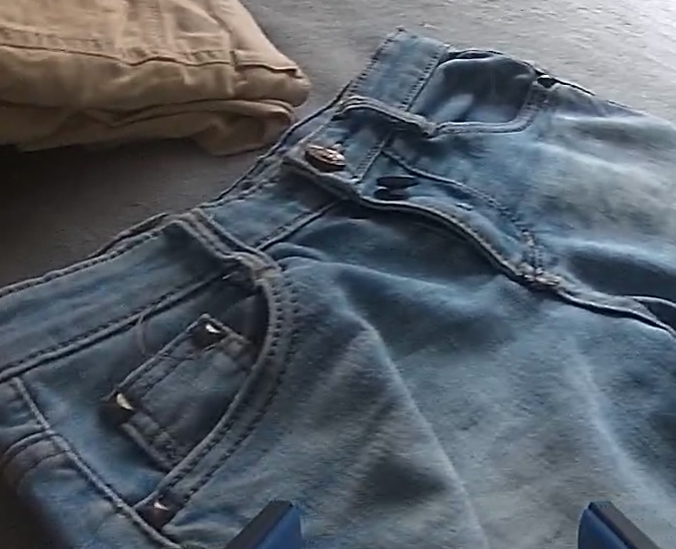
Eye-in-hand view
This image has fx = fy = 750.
**Question:** Can you tell how far point 560,375 is from the camera? Use mm. Answer in a sentence.
**Answer:** Point 560,375 sits 254 millimetres from the camera.

**Question:** Looking at this photo, what's the depth of point 453,148? Use mm. Answer in a sentence.
**Answer:** The range from the camera to point 453,148 is 364 millimetres.

**Question:** Which is at less depth: point 420,54 or point 477,332? Answer in a sentence.
**Answer:** Between point 420,54 and point 477,332, the lens is nearest to point 477,332.

**Question:** Check if point 56,454 is closer to camera than point 635,346. Yes or no?
**Answer:** yes

**Question:** From where this photo was taken, how far away is point 193,448? Use mm. Answer in a sentence.
**Answer:** Looking through the camera, point 193,448 is about 226 millimetres away.

